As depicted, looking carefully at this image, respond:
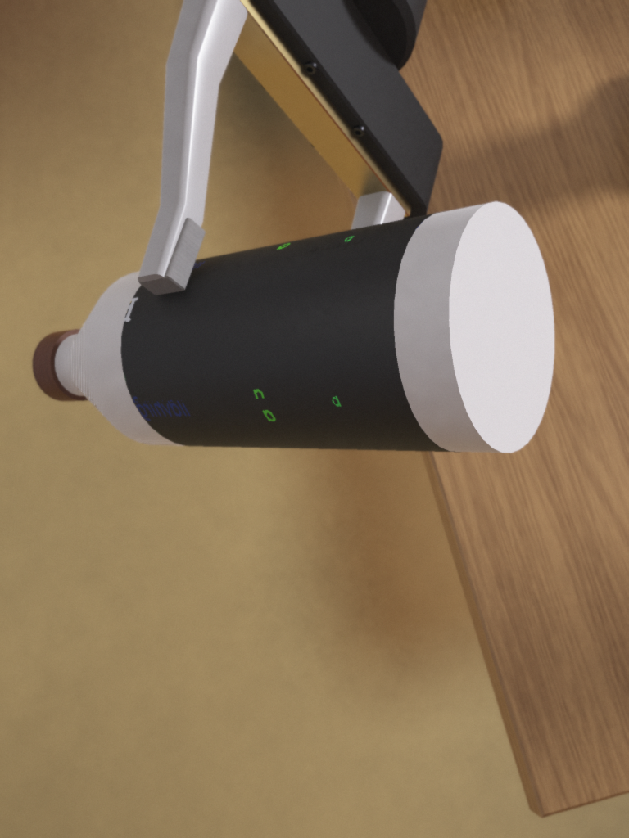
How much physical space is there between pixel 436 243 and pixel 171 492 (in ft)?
4.211

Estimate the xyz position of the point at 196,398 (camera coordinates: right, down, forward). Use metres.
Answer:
(-0.036, -0.006, 0.236)

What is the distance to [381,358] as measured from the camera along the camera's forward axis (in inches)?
7.49

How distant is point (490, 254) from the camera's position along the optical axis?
195mm

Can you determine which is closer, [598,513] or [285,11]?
[285,11]

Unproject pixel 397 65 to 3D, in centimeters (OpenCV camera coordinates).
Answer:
(3.5, -14.9, 32.3)

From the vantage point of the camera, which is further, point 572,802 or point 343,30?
point 572,802

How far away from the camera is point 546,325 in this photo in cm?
22.4

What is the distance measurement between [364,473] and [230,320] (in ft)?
4.020

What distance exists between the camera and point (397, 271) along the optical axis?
189 mm

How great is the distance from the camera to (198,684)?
132.3cm

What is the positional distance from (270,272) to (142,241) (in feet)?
4.714

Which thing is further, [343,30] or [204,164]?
[343,30]

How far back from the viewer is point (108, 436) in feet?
4.770

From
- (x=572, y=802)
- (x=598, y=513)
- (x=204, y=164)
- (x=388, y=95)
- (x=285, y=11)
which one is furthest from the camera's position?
(x=598, y=513)

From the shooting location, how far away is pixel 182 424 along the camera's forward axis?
0.820 ft

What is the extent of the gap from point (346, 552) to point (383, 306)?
1233 millimetres

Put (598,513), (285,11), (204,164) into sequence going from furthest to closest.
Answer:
(598,513) > (285,11) > (204,164)

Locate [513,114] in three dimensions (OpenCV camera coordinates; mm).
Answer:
(157, -239, 602)

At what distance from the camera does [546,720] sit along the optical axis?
472 mm

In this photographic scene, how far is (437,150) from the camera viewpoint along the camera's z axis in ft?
1.152

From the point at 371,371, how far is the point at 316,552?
1.224m
